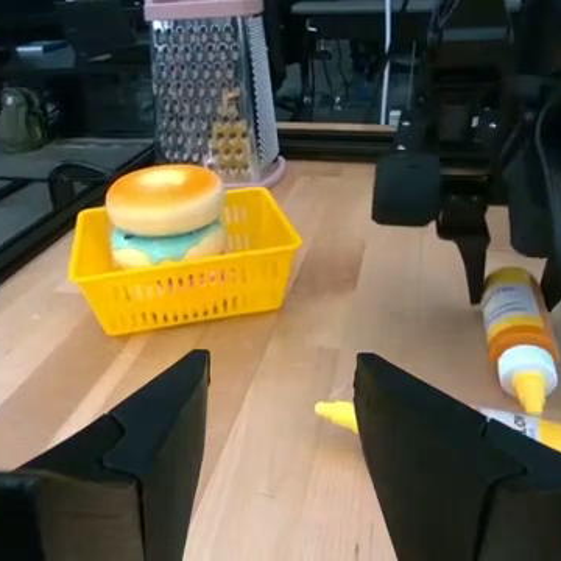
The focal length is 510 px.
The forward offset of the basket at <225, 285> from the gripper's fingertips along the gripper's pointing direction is 22.2 cm.
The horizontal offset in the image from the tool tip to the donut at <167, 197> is 5.3 cm to the left.
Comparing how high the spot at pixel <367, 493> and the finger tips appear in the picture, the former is lower.
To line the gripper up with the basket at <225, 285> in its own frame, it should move 1.6 cm to the left and 6.1 cm down.
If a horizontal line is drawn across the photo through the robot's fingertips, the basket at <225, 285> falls above it.
